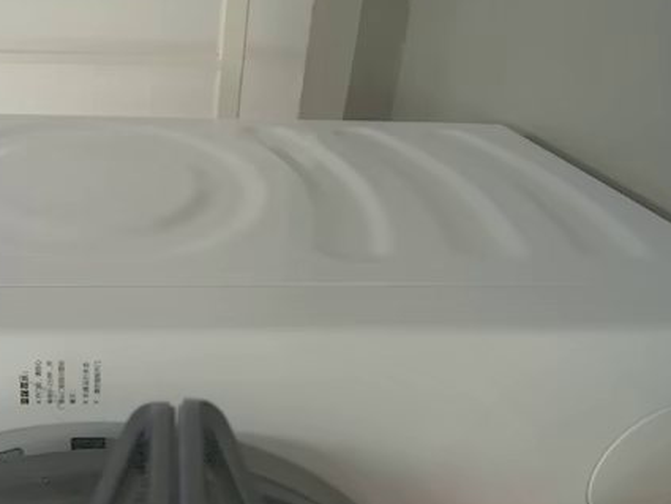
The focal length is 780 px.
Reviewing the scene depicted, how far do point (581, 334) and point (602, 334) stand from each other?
12 millimetres

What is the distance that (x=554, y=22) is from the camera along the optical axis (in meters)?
0.750

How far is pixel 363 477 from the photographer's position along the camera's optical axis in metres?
0.463

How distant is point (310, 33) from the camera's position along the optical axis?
109.7cm

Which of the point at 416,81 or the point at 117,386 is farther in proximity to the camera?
the point at 416,81

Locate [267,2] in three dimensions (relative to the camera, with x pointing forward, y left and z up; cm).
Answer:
(106.1, 9.2, 33.5)

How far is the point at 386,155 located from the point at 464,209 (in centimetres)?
10.8

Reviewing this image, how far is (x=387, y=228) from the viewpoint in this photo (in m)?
0.545

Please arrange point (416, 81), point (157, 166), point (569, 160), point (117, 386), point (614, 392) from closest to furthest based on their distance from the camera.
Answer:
point (117, 386), point (614, 392), point (157, 166), point (569, 160), point (416, 81)

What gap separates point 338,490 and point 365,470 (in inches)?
0.80

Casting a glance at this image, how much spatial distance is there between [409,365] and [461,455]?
0.259 ft

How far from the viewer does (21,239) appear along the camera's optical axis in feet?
1.524

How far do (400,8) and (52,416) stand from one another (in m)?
0.747

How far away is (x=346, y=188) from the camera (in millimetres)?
591

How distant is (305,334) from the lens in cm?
41.6

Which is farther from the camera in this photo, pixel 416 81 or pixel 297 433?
pixel 416 81

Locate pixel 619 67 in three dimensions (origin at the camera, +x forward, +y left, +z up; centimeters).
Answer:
(67.7, -21.6, 14.4)

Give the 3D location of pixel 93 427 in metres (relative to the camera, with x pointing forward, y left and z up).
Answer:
(0.398, 0.128, -0.094)

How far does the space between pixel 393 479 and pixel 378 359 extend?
90 mm

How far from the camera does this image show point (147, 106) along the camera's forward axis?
1057mm

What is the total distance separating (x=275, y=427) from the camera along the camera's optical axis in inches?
16.89

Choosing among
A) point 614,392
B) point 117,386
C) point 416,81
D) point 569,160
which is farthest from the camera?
point 416,81
